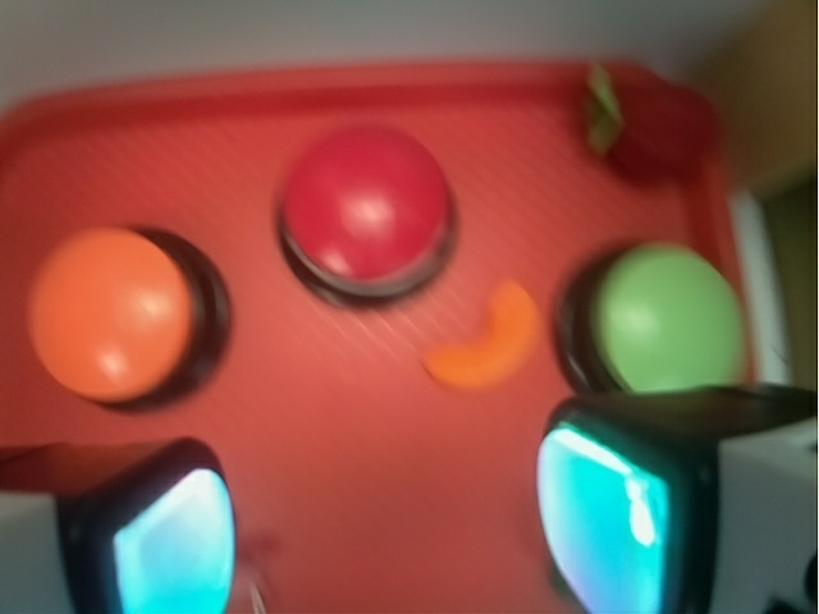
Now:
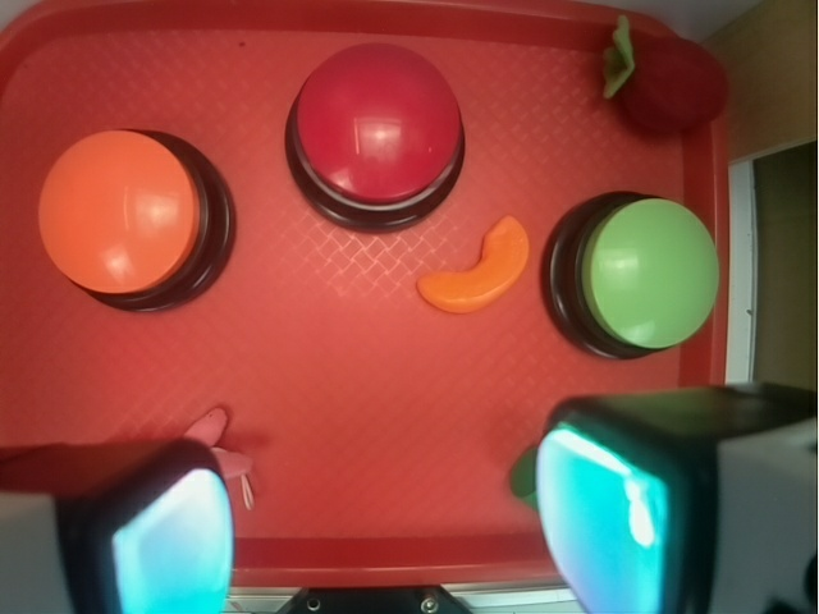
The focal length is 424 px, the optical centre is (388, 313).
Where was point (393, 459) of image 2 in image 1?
[414, 553]
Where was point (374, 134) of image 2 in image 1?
[362, 214]
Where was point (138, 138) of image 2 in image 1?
[127, 235]
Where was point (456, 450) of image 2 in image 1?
[482, 537]
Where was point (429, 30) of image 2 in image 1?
[411, 105]
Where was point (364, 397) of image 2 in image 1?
[376, 486]
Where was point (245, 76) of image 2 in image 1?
[233, 166]
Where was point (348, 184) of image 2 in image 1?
[341, 266]
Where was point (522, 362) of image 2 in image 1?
hidden
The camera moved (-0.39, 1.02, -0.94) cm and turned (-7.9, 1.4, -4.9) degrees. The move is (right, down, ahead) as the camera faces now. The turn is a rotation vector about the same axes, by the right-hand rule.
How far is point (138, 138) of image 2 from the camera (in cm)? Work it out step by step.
Match in image 1: (127, 235)
Lens distortion: too large to triangulate
Depth by eye ≈ 17.5 cm
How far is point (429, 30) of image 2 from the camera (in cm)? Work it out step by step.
Match in image 1: (411, 105)
Lens distortion: too large to triangulate
Depth by eye ≈ 21.2 cm
